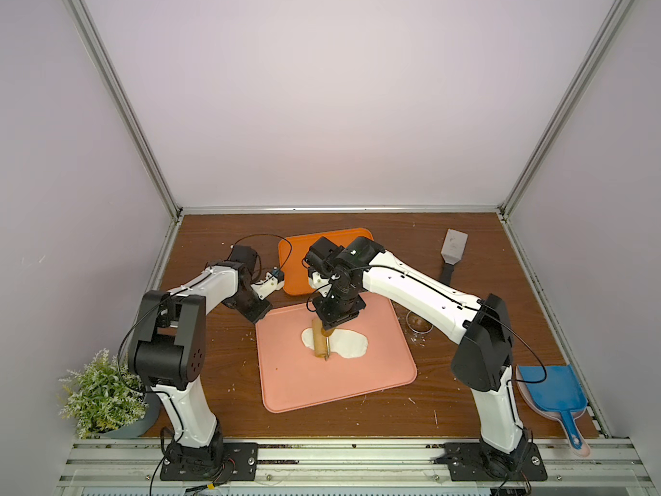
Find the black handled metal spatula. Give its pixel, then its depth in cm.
(452, 251), 112.4 cm
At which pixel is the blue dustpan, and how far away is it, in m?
(562, 397), 0.821 m
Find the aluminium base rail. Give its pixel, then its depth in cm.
(128, 473), 74.6 cm
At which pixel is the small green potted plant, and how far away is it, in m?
(102, 398), 0.675 m
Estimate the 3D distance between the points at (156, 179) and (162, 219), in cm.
15.9
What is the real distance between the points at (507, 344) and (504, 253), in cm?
66.8
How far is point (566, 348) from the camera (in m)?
0.96
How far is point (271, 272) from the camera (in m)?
0.91
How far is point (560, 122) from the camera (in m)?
0.98
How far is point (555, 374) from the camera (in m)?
0.85
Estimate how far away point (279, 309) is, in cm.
95.9
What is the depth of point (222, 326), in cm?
95.8
